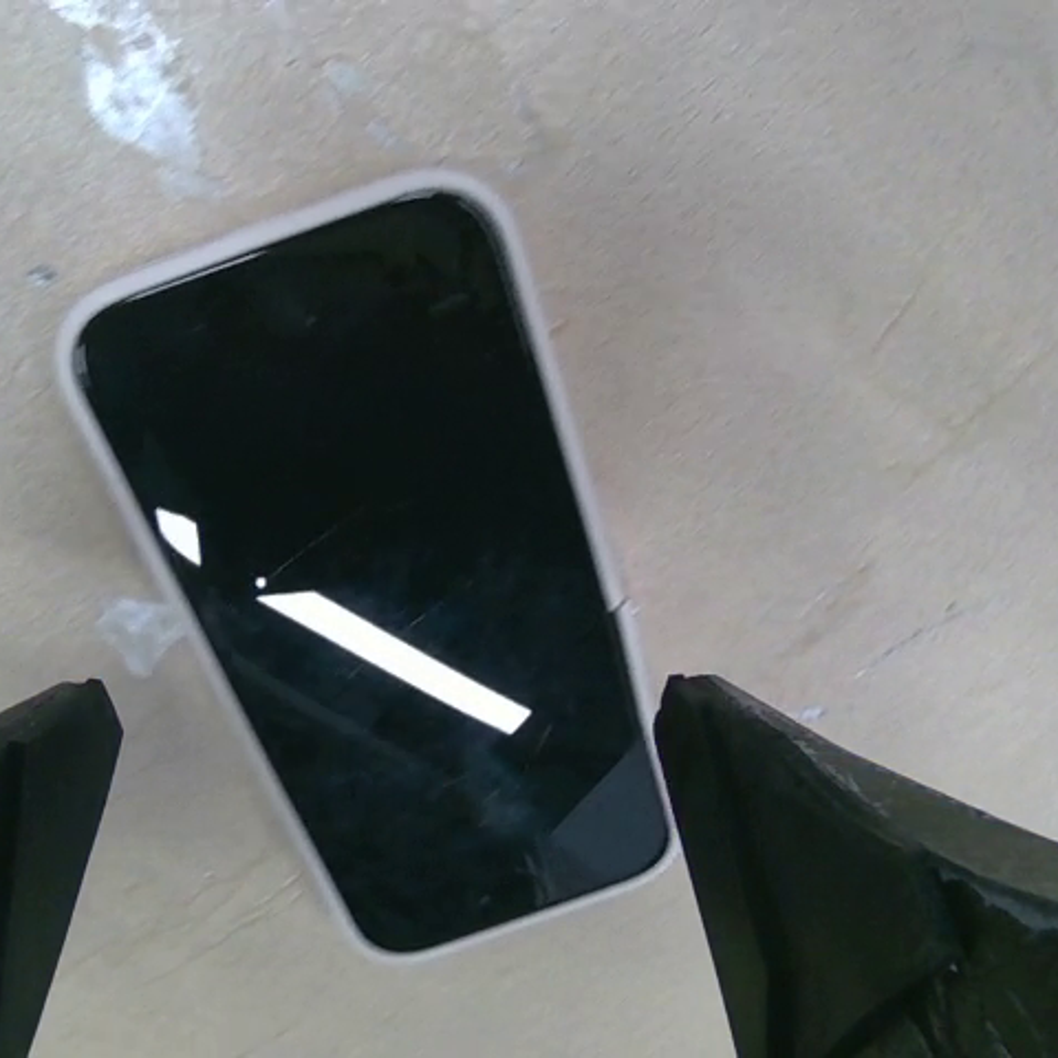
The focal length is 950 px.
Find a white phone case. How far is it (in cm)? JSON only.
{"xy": [373, 554], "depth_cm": 16.3}
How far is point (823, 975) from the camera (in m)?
0.09
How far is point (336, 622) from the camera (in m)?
0.17
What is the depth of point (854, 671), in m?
0.20
